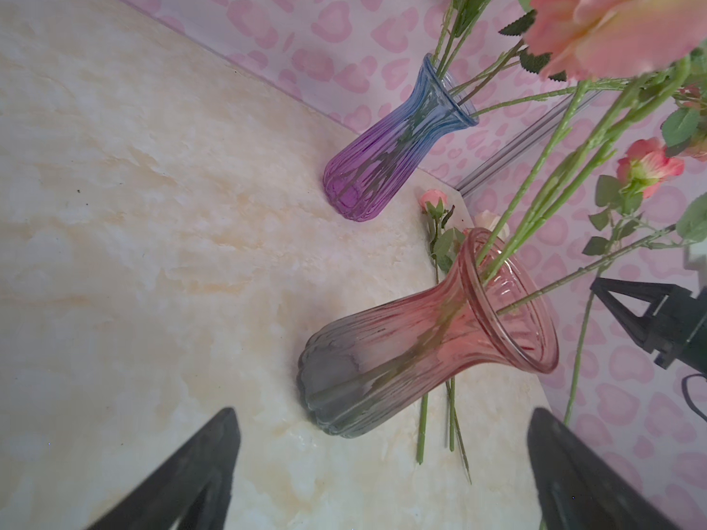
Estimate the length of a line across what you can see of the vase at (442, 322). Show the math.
Physical span: about 21.5 cm
Edge pixels: (298, 371), (526, 295)
Apparent span = sqrt((526 - 298)^2 + (371 - 295)^2) = 240 px
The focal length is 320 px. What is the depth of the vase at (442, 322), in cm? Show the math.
Depth = focal length * physical span / apparent span = 320 * 21.5 / 240 = 28.7 cm
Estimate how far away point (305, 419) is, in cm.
30.2
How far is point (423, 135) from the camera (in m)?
0.42
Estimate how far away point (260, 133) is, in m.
0.45
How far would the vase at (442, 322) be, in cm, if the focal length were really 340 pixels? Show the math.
Depth = focal length * physical span / apparent span = 340 * 21.5 / 240 = 30.5 cm
